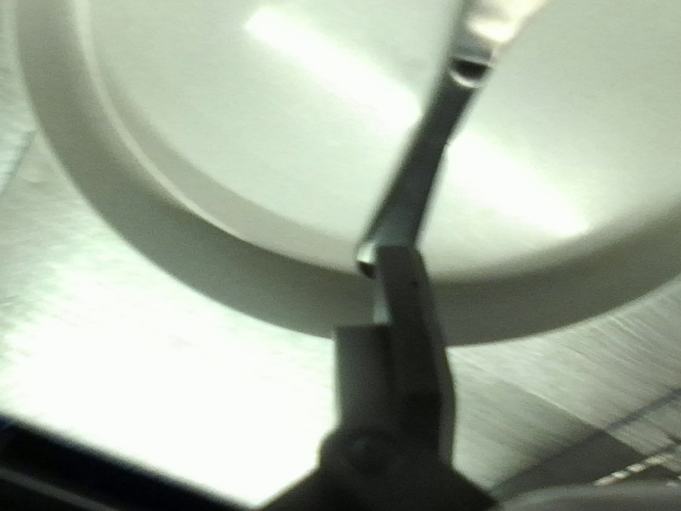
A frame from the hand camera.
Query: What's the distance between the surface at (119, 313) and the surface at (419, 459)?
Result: around 325 mm
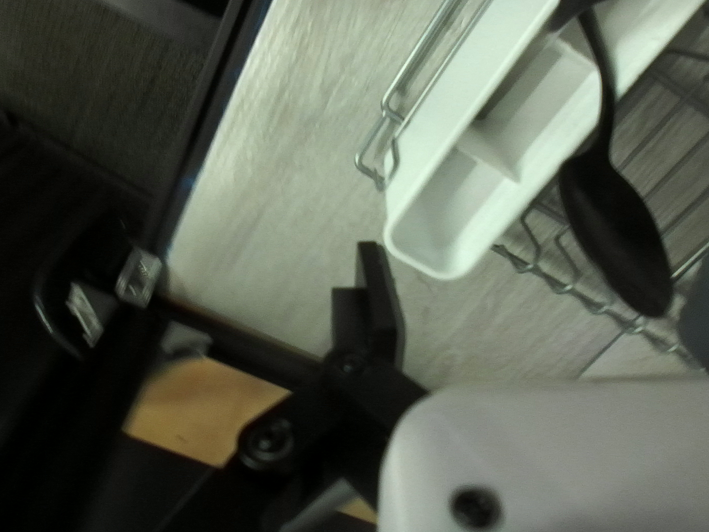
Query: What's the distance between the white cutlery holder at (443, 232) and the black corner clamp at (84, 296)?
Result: around 238 mm
